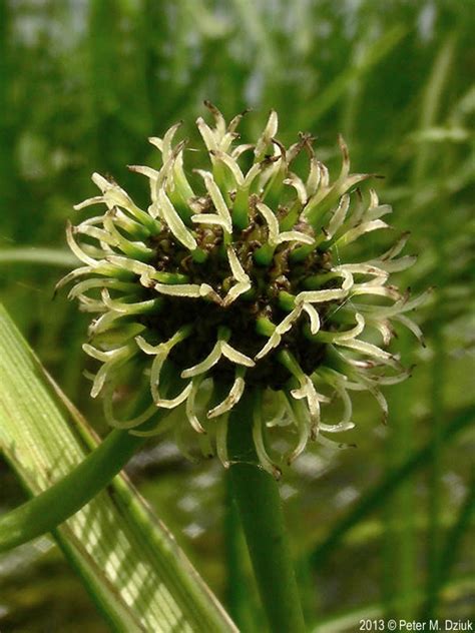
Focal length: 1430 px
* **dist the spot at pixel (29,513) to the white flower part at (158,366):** 12 millimeters
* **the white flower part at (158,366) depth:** 86 millimeters
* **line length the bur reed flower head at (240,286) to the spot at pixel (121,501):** 19 millimeters
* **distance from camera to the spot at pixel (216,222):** 88 millimeters
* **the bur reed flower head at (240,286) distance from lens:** 86 millimeters
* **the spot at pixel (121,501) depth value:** 96 millimeters
